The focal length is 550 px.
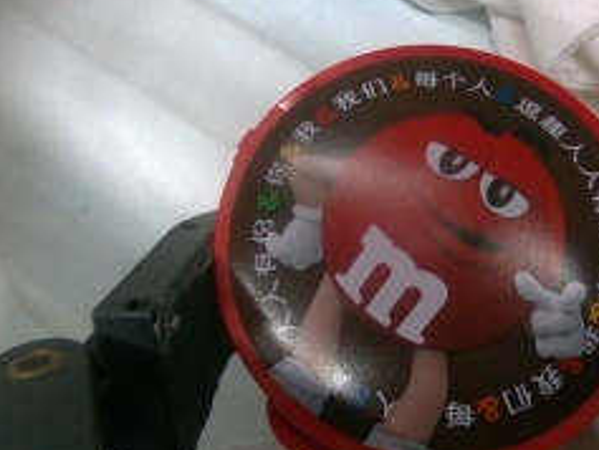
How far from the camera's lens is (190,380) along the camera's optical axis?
0.077 meters

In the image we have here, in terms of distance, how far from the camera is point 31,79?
18.1cm

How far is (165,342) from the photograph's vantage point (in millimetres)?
71

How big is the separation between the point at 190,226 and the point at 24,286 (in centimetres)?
8.9

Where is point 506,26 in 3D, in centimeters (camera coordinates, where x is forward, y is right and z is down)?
(15.1, 5.9, -5.7)

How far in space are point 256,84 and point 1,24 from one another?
0.085 meters

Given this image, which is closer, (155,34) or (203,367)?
(203,367)

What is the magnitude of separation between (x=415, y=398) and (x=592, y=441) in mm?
64

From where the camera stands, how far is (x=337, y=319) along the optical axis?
0.261ft

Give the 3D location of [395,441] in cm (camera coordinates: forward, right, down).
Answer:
(7.4, 1.3, 2.9)

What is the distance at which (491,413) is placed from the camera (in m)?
0.073

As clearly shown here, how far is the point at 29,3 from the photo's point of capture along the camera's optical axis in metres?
0.188

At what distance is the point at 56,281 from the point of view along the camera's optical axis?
0.161 meters

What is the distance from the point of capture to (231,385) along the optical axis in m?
0.134

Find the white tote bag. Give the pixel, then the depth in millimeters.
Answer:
(59, 147), 174 millimeters

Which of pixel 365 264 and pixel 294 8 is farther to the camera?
pixel 294 8

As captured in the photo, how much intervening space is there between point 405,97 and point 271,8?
105 mm

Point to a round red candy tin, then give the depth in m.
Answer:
(438, 254), 0.080 m

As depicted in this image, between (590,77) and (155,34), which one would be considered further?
(155,34)
